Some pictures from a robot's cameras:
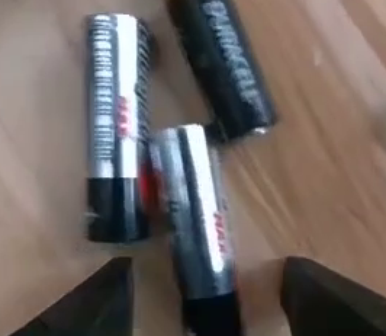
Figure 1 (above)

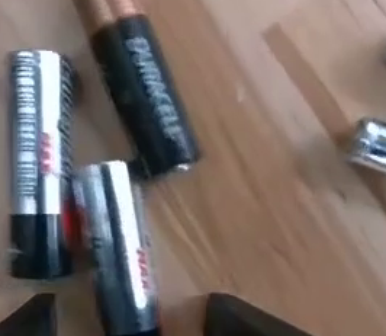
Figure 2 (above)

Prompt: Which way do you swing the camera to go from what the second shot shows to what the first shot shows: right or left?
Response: left

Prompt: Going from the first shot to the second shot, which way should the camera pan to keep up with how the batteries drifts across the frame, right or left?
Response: left

